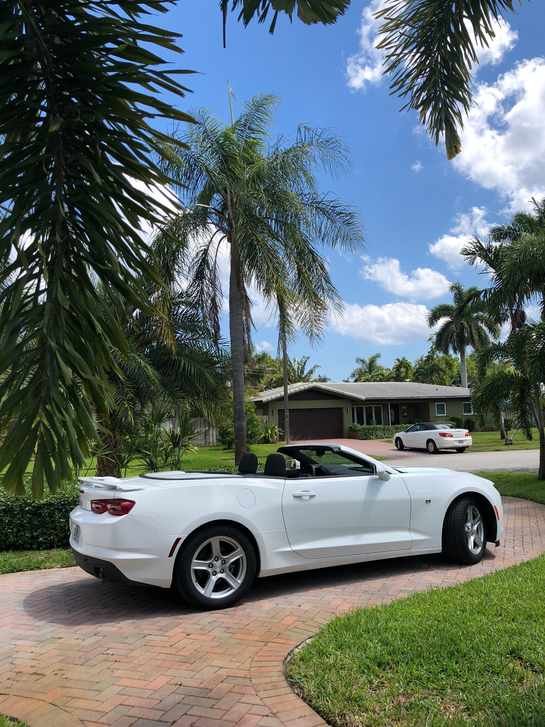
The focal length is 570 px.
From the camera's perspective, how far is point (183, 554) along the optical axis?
5.06m

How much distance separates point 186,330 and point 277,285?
3311 millimetres

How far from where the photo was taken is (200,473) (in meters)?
6.31

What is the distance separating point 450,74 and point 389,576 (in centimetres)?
477

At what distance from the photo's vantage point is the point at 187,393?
12984mm

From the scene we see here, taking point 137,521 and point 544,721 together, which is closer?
point 544,721

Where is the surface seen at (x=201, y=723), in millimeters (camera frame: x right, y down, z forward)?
(-392, 1999, 3168)

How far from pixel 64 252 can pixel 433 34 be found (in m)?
3.40

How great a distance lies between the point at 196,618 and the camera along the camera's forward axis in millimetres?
4973

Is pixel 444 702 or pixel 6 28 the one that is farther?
pixel 444 702

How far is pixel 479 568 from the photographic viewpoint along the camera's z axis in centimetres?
625

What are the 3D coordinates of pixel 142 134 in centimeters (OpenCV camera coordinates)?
(-43, -75, 188)

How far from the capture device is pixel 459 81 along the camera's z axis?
4059mm

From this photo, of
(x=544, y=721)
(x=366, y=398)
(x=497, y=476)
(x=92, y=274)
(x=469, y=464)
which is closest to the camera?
(x=92, y=274)

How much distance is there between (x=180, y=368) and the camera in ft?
41.6

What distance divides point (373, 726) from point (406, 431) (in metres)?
28.1

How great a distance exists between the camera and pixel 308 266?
12352mm

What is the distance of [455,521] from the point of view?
6.29 m

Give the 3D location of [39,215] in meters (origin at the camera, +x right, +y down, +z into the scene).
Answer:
(-0.71, -0.45, 1.72)

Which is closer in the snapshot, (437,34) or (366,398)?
(437,34)

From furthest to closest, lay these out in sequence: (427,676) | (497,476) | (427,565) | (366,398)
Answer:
1. (366,398)
2. (497,476)
3. (427,565)
4. (427,676)

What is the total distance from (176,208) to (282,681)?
3.11 metres

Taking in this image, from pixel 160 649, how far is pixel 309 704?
4.64 ft
